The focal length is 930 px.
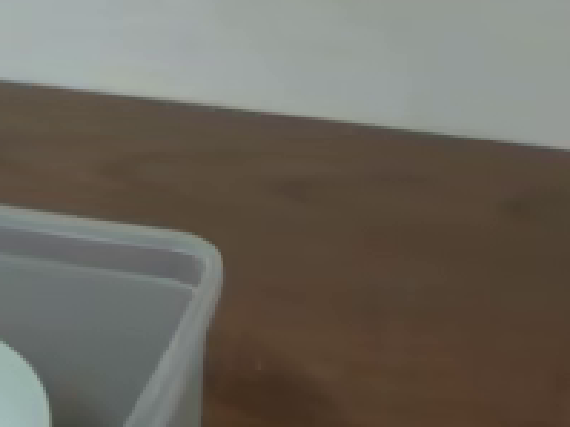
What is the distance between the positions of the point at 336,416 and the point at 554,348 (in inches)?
4.33

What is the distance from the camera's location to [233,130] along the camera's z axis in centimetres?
60.9

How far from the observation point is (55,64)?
64.6cm

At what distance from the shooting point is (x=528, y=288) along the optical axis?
450 mm

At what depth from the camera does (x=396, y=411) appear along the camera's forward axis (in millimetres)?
371

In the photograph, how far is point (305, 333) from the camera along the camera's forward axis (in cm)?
41.6

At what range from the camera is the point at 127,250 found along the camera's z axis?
29.0 centimetres

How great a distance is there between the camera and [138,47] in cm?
62.4

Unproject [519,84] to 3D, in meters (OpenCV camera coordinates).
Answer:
(0.146, -0.079, 0.570)

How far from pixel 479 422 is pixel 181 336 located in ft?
0.55

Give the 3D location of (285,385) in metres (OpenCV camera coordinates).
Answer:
(0.001, 0.072, 0.385)

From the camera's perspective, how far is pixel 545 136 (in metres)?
0.58

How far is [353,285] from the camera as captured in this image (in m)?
0.45

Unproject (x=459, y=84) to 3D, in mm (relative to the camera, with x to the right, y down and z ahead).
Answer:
(111, -80, 579)
